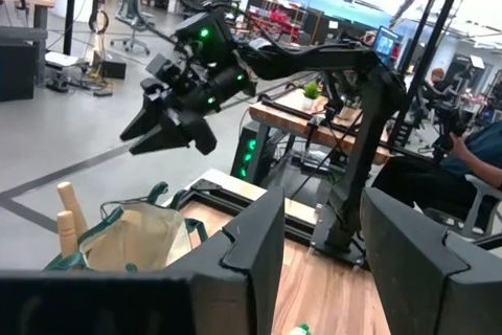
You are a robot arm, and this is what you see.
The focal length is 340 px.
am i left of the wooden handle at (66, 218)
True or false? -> false
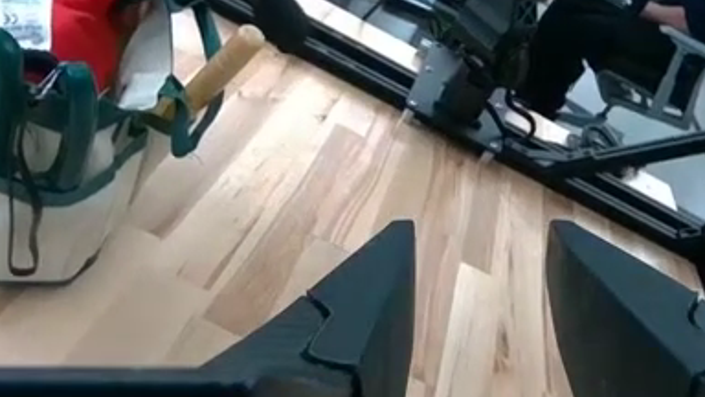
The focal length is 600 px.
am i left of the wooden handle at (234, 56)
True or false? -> false
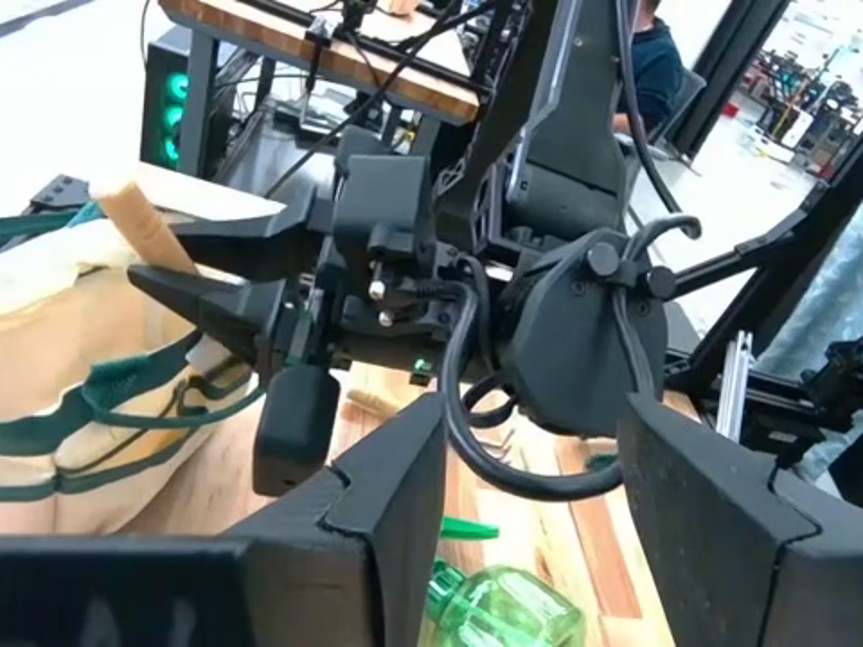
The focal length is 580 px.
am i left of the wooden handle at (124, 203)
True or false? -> false
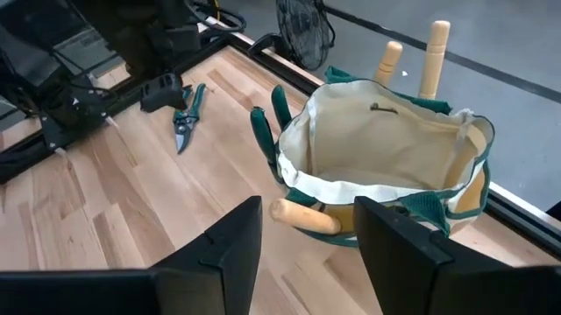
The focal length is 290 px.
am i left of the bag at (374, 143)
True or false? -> true
